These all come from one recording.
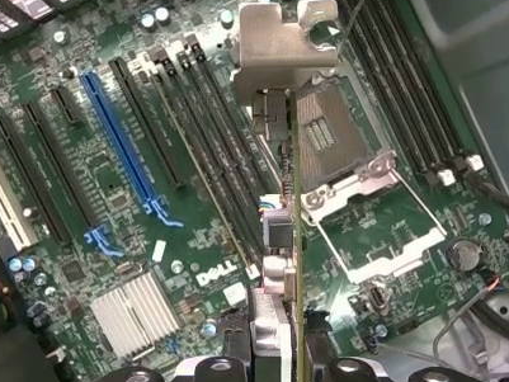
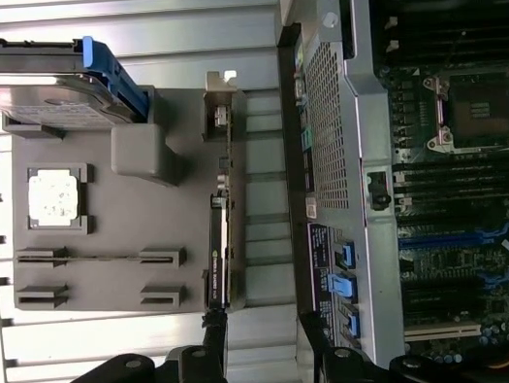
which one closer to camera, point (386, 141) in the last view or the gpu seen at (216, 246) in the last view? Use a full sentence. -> Checking point (386, 141) in the last view against the gpu seen at (216, 246) in the last view, the one with less depth is point (386, 141) in the last view.
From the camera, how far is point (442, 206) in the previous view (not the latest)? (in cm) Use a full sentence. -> The z-distance from the camera to point (442, 206) in the previous view (not the latest) is 33.1 cm.
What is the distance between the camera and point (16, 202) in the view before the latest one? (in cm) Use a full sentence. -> The distance from the camera to point (16, 202) in the view before the latest one is 31.2 cm.
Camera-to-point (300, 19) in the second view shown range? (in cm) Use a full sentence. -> The scene depth at point (300, 19) in the second view shown is 31.0 cm.
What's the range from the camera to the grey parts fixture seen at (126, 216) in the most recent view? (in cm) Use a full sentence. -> The grey parts fixture seen at (126, 216) in the most recent view lies at roughly 35.2 cm from the camera.
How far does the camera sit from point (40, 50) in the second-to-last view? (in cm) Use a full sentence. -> Point (40, 50) in the second-to-last view appears at a camera distance of 31.2 cm.
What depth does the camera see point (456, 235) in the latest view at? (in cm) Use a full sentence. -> The distance between the lens and point (456, 235) in the latest view is 34.8 cm.
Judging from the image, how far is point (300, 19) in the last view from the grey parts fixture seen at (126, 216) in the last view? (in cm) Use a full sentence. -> Going straight from point (300, 19) in the last view to the grey parts fixture seen at (126, 216) in the last view covers 22.6 cm.
